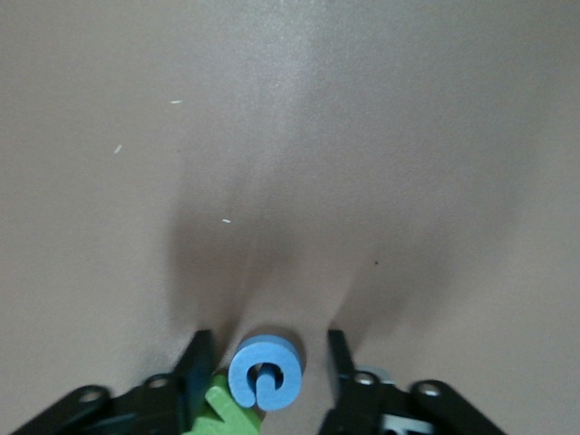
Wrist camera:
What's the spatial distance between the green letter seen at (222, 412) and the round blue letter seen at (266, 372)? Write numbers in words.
One inch

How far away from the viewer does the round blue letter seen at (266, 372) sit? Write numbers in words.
Six inches

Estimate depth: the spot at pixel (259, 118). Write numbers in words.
Six inches

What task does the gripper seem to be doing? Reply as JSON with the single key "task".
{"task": "picking up or placing foam shapes"}

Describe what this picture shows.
A black two-fingered gripper is positioned around a blue curled foam piece and a green foam piece, over a plain greyish surface with a few tiny specks.

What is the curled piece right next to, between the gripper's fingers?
A green foam piece

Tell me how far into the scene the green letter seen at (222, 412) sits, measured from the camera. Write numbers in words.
Six inches

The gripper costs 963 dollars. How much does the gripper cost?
The gripper costs 963 dollars.

